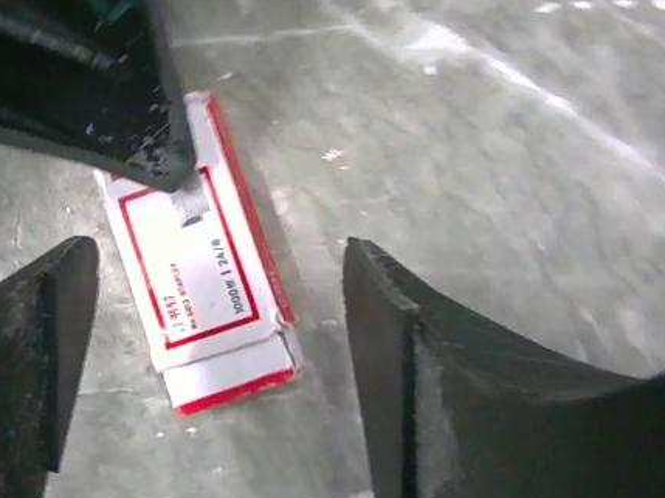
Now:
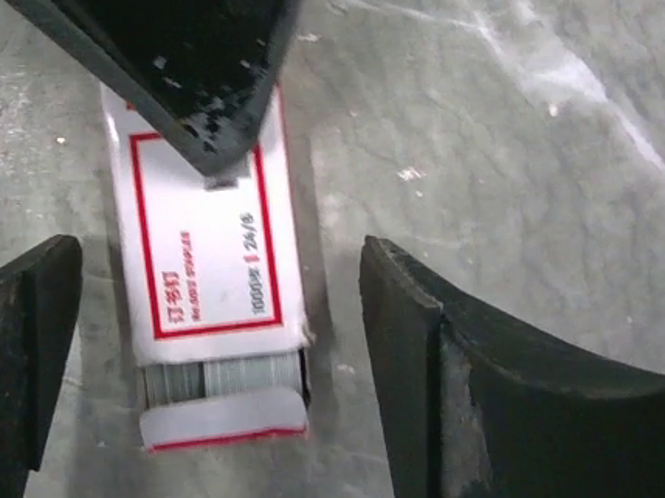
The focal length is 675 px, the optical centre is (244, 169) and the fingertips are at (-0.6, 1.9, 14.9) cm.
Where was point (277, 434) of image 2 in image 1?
[275, 383]
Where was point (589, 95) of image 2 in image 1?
[455, 49]
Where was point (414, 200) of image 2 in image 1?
[342, 174]
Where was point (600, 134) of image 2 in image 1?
[473, 76]
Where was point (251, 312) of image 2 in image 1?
[235, 314]
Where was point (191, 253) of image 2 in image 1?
[180, 278]
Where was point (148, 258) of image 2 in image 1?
[149, 288]
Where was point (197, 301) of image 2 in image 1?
[192, 314]
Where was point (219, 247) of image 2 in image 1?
[200, 270]
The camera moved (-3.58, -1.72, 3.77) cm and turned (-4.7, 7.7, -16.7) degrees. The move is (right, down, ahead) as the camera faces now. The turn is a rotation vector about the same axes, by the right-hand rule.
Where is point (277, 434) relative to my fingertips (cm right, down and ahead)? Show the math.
Same point in image 1: (275, 383)
Lens distortion: small
With the camera's turn undone = (275, 383) rotated by (4.7, -7.7, 16.7) degrees = (131, 313)
Parallax in x = 131 - 277 = -146 px
Pixels from centre = 131 - 244 = -113 px
Depth = (focal length * move right - pixels from centre * move ahead) / parallax = (675 * (-3.58) - (-113) * 3.77) / (-146) = (-2416.5 - (-426.01)) / (-146) = -1990.49 / (-146) = 13.6 cm
Right of the camera = (x - centre x) * depth / focal length = (277 - 244) * 13.6 / 675 = 0.7 cm
Down from the camera = (y - centre y) * depth / focal length = (434 - 169) * 13.6 / 675 = 5.3 cm
Offset = (right, down, depth) - fingertips = (0.7, 5.3, 13.6) - (-0.6, 1.9, 14.9) = (1.3, 3.4, -1.3) cm
Would the fingertips close on that exact spot? maybe
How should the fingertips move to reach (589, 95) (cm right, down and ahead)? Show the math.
Same point in image 1: (455, 49)
Lens distortion: small
With the camera's turn undone = (455, 49) rotated by (4.7, -7.7, 16.7) degrees = (395, 49)
Parallax in x = 395 - 589 = -194 px
Pixels from centre = 395 - 244 = 151 px
Depth = (focal length * move right - pixels from centre * move ahead) / parallax = (675 * (-3.58) - 151 * 3.77) / (-194) = (-2416.5 - 569.27) / (-194) = -2985.77 / (-194) = 15.4 cm
Right of the camera = (x - centre x) * depth / focal length = (589 - 244) * 15.4 / 675 = 7.9 cm
Down from the camera = (y - centre y) * depth / focal length = (95 - 169) * 15.4 / 675 = -1.7 cm
Offset = (right, down, depth) - fingertips = (7.9, -1.7, 15.4) - (-0.6, 1.9, 14.9) = (8.5, -3.6, 0.5) cm
Would the fingertips close on that exact spot? no
